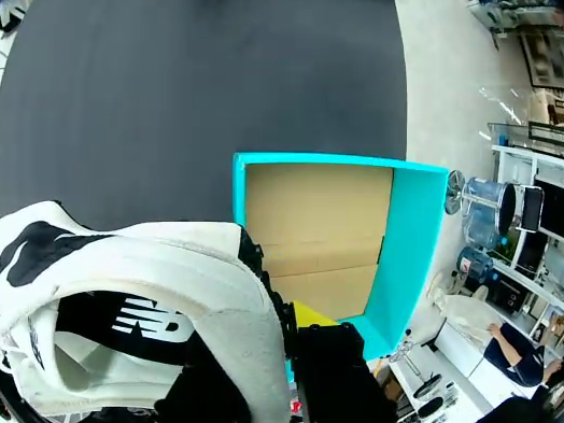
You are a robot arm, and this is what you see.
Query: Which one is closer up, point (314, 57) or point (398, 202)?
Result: Point (314, 57), it seems.
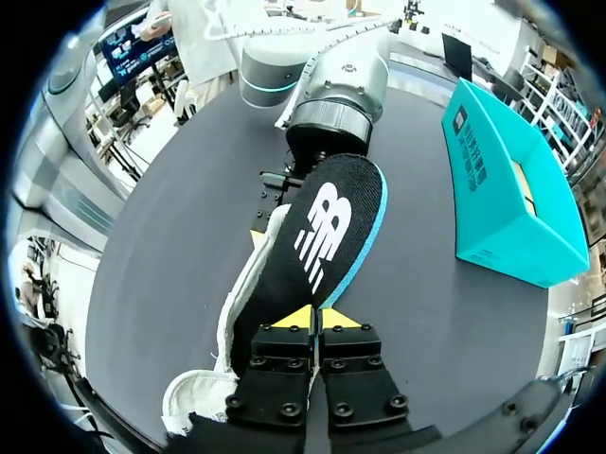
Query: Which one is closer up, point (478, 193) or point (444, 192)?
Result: Point (478, 193), it seems.
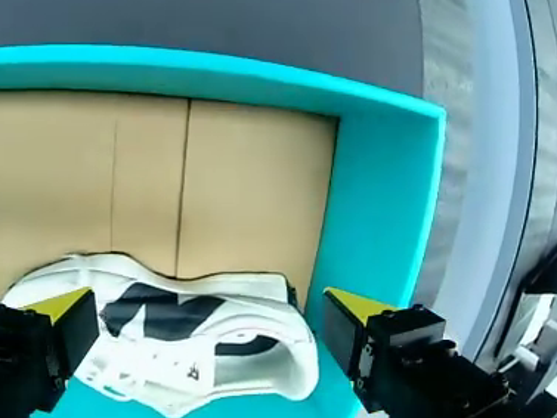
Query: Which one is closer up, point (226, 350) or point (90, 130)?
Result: Point (90, 130), it seems.
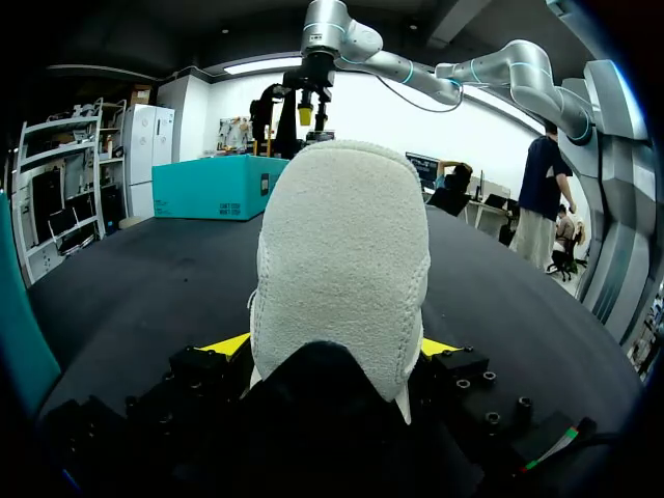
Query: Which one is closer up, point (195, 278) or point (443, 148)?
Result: Point (195, 278), it seems.
